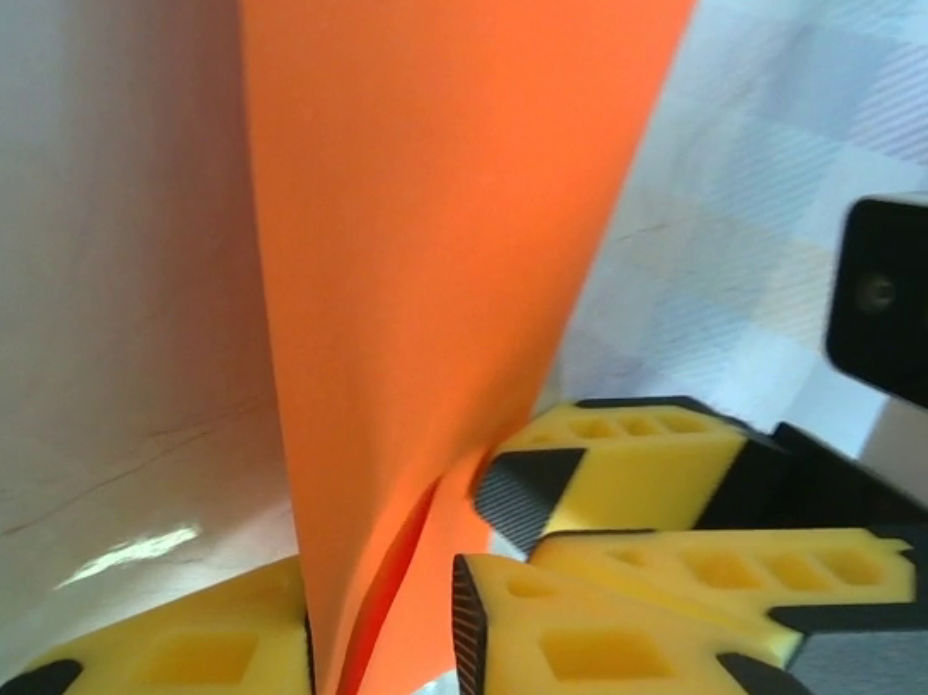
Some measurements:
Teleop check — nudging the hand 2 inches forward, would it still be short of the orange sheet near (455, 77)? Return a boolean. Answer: False
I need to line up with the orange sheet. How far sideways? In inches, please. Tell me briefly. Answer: About 0.3 inches right.
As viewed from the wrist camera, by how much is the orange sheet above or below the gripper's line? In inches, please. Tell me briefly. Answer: Just 2.5 inches up.
